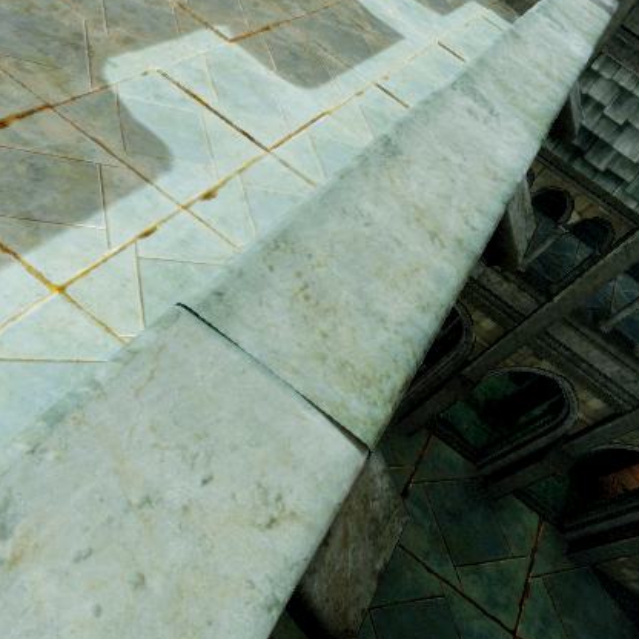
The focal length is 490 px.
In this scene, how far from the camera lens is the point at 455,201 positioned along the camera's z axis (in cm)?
282

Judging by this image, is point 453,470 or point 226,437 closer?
point 226,437

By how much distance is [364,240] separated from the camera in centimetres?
227

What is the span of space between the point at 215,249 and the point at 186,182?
1.75 ft

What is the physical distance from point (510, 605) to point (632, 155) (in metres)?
11.2

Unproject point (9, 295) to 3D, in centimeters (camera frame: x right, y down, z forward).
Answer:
(-135, -10, 203)

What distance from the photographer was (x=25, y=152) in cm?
255

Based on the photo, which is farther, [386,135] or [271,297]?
[386,135]

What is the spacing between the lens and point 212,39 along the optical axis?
4119 millimetres

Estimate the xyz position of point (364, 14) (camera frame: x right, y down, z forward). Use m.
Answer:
(0.43, -3.20, 5.75)

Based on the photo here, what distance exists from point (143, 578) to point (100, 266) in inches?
64.6

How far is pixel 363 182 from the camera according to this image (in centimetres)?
256

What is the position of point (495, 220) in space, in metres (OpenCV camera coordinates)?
(0.94, -0.52, 2.88)

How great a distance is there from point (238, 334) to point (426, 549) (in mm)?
13527

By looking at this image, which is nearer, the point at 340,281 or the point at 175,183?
the point at 340,281

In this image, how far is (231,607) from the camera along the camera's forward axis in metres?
1.13

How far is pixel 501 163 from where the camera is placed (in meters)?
3.35

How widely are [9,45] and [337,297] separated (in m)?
2.73

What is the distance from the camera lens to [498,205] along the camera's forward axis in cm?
300

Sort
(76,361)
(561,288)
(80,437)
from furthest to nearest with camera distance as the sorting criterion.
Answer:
(561,288)
(76,361)
(80,437)

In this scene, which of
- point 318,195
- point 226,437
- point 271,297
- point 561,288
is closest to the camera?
point 226,437

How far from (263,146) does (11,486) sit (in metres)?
2.87

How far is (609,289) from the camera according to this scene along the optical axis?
49.5 ft
